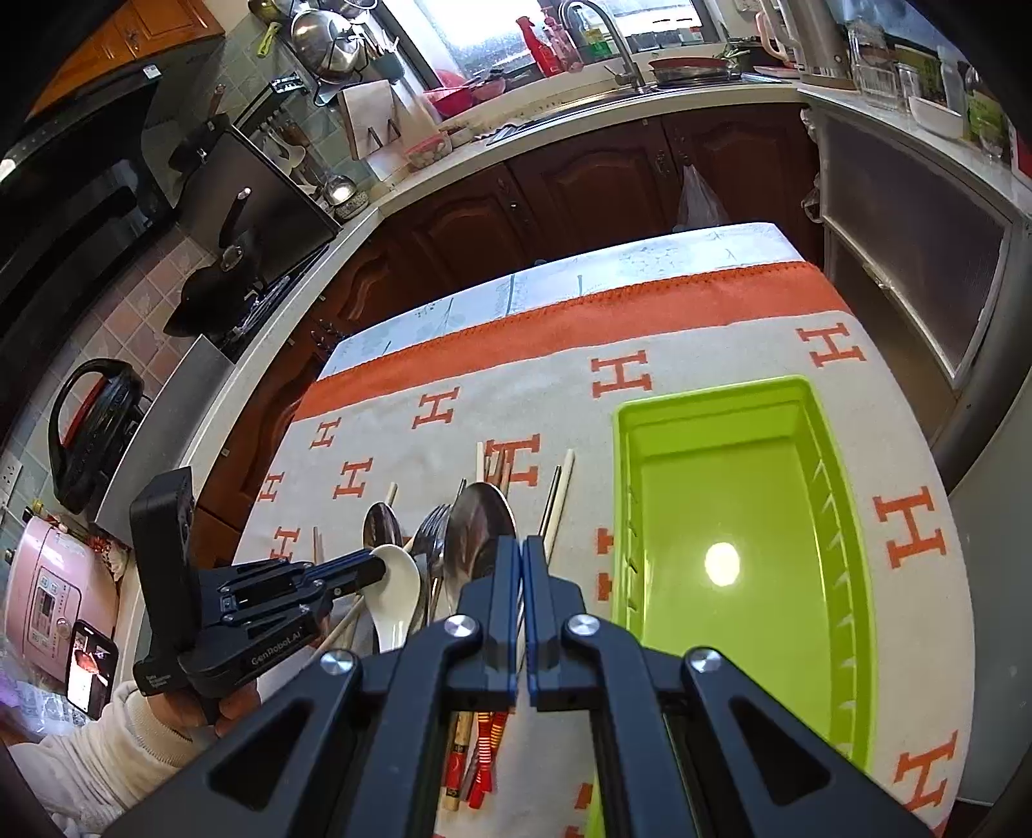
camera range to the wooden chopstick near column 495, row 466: 29.0 cm
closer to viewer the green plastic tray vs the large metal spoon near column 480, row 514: the large metal spoon
